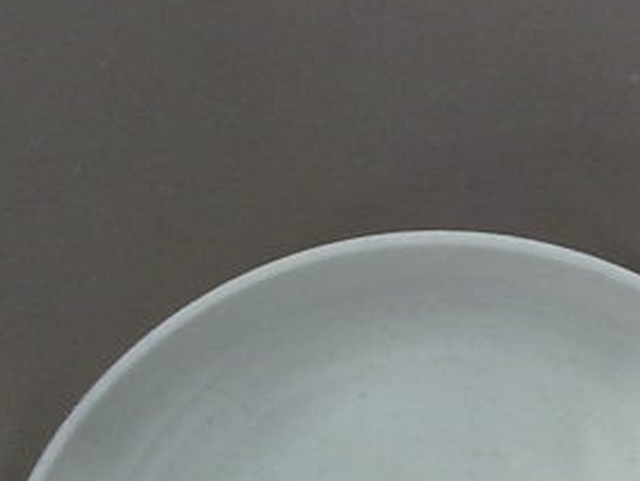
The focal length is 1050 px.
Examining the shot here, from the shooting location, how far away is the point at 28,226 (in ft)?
0.875

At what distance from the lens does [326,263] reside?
0.730 feet

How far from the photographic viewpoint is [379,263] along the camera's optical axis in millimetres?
223

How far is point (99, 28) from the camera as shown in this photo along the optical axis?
263mm

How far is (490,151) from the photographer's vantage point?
0.240 meters

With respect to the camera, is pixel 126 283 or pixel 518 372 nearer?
pixel 518 372

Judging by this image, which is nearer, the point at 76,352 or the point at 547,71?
the point at 547,71

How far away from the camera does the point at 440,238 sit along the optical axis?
0.712ft

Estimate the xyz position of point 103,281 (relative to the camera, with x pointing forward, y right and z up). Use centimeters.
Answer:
(26.2, -5.1, -1.0)

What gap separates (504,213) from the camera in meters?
0.239

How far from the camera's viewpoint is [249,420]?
0.246 m

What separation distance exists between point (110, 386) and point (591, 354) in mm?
103

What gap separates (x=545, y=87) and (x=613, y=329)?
58 mm

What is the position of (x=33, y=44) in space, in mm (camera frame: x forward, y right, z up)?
(267, -69, 48)

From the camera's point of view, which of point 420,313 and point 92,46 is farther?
point 92,46

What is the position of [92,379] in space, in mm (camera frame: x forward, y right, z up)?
(263, -54, -33)

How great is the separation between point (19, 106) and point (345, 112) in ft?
0.265

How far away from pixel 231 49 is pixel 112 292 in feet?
0.213

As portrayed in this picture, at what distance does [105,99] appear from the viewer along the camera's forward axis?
26.2cm

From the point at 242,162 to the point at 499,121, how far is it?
0.062 meters
